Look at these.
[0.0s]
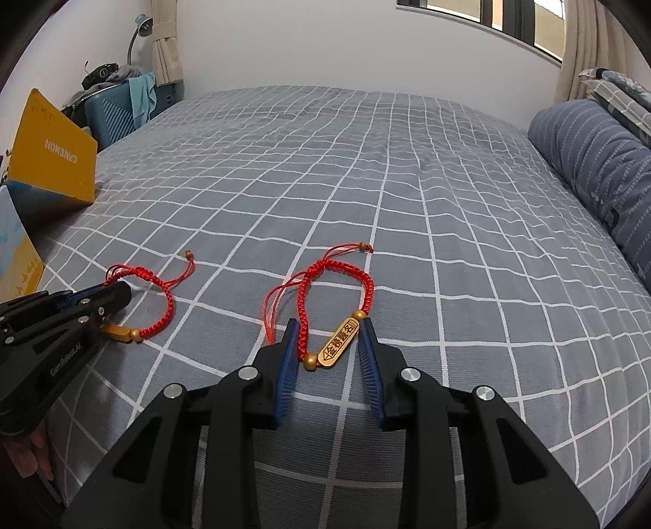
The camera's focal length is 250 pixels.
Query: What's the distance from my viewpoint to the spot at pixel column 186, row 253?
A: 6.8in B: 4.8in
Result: A
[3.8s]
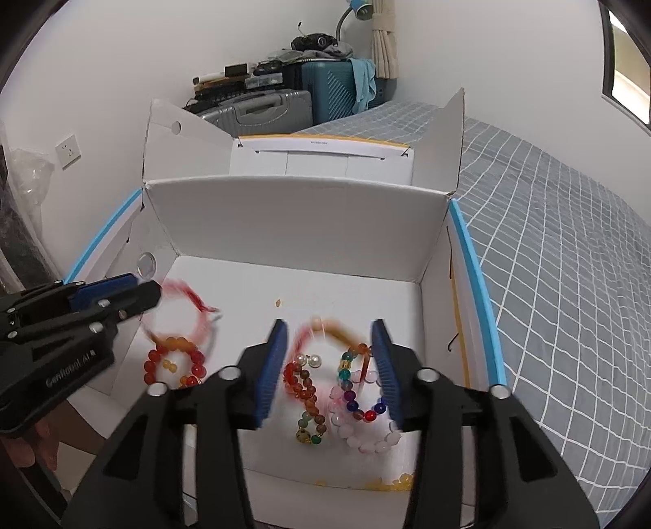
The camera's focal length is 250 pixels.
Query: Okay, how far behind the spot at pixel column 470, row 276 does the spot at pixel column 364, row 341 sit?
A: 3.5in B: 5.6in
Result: A
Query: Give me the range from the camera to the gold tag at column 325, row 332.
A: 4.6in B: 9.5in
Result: B
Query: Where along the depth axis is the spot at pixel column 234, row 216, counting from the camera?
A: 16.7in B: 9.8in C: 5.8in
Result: B
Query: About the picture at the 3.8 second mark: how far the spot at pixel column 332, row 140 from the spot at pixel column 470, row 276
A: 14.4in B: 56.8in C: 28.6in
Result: A
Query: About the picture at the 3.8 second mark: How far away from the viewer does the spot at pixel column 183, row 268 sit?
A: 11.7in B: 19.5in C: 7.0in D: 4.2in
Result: A
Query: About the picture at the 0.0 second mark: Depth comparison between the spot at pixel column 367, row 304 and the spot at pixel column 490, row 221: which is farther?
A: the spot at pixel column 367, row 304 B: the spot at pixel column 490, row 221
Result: B
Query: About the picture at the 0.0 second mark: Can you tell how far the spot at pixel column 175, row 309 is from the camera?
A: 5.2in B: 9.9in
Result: A
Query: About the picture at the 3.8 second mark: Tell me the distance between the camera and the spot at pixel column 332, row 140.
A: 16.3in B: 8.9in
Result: A
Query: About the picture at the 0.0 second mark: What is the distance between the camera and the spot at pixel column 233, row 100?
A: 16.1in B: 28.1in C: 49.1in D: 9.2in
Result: B
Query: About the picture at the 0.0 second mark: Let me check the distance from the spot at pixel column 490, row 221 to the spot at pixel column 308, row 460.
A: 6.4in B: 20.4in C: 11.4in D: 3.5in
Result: C
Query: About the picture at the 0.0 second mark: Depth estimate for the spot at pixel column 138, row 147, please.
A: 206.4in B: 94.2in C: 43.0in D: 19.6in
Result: D
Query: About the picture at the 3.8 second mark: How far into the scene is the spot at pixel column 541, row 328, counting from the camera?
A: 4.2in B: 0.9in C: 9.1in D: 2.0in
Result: C
